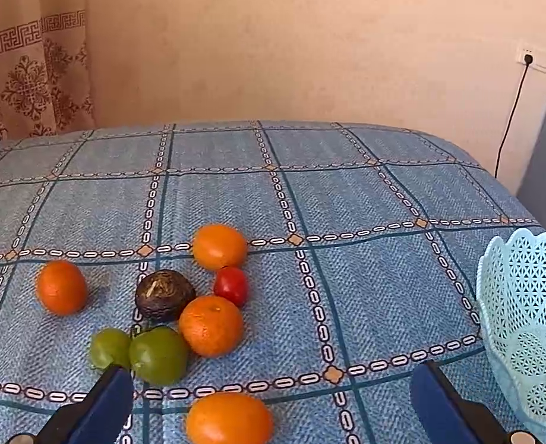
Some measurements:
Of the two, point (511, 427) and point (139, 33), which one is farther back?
Point (139, 33), I'd say.
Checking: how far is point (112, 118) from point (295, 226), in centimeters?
About 99.0 cm.
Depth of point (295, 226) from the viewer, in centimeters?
That's 32.7 cm.
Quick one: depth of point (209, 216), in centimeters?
About 32.7 cm from the camera.
